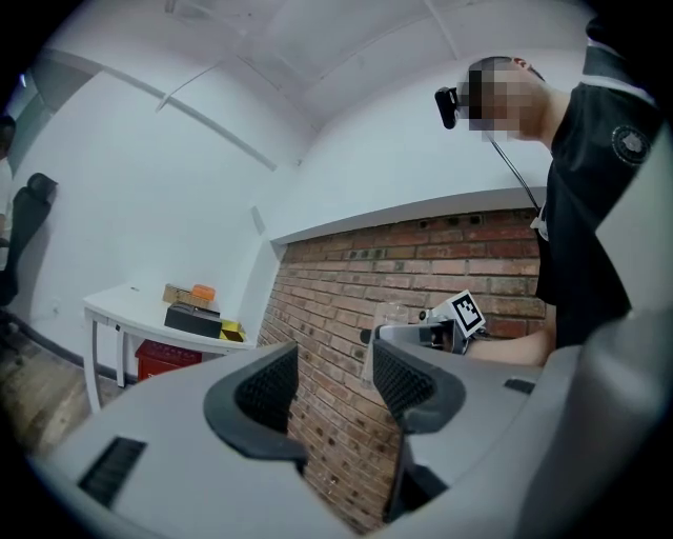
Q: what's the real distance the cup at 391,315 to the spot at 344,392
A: 49.8 cm
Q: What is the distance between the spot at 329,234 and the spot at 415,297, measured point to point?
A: 54.6 cm
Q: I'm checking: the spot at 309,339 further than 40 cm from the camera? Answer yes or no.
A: Yes
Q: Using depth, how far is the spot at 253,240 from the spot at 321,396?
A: 118.4 cm
